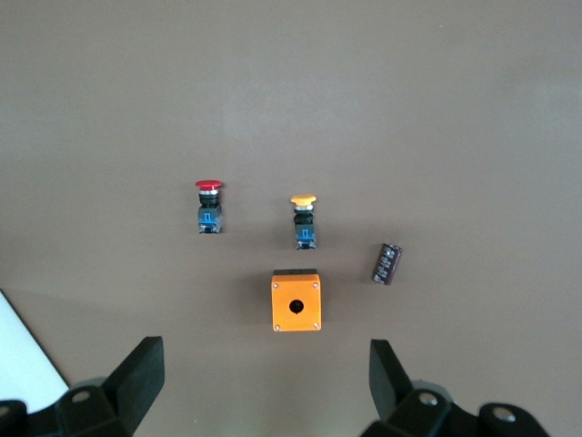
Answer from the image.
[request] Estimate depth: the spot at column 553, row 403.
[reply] about 0.620 meters
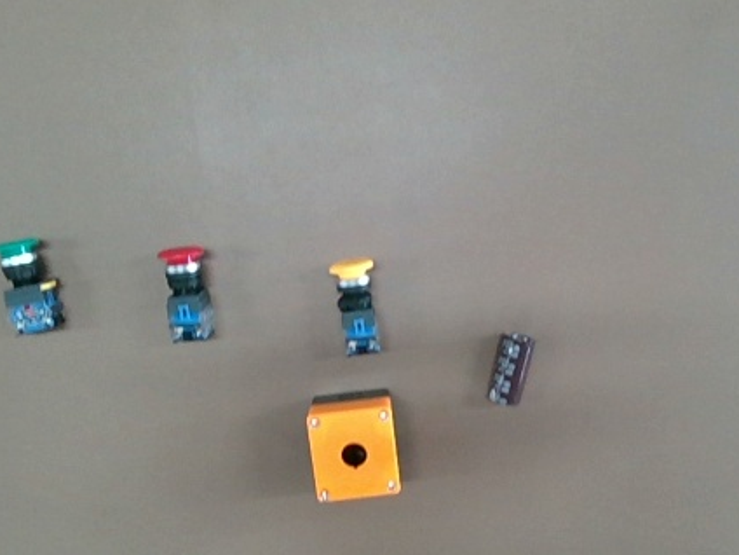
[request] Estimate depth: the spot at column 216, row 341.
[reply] about 0.615 meters
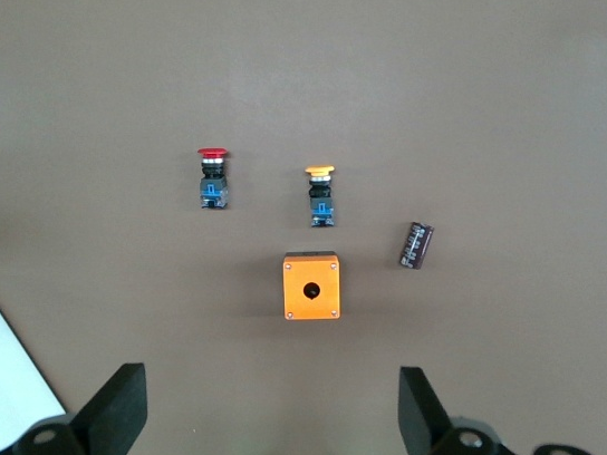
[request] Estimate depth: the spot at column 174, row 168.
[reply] about 0.599 meters
